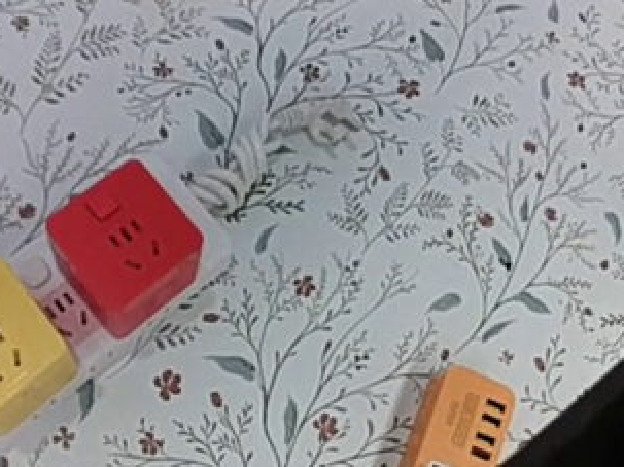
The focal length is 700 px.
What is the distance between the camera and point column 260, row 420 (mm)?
399
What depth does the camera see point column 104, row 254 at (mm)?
325
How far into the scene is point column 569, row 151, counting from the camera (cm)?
53
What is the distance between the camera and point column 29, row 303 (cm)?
31
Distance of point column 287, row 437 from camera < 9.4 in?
No.
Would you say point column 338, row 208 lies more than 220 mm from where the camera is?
Yes.
